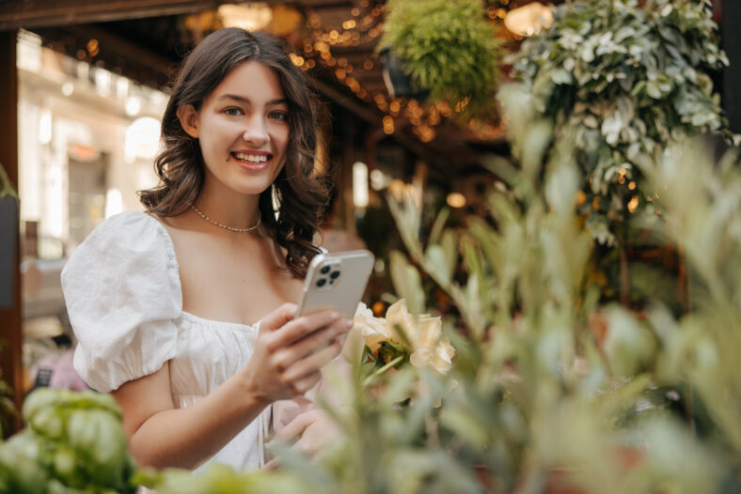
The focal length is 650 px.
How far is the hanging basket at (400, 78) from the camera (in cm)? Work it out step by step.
Edge pixels: (380, 51), (424, 100)
Physical size ≈ 22.2 cm
Apparent size = √((424 − 380)² + (100 − 51)²) = 66 px
Distance from the camera = focal length × physical size ÷ apparent size = 650 × 22.2 ÷ 66 = 218.6 cm
